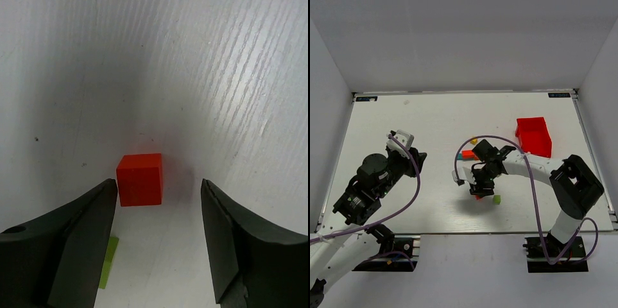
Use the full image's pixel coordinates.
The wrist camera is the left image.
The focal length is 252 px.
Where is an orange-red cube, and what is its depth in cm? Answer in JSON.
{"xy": [140, 179], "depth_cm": 14.5}
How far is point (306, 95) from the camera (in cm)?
15.2
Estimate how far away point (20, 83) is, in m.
0.153
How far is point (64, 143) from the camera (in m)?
0.165
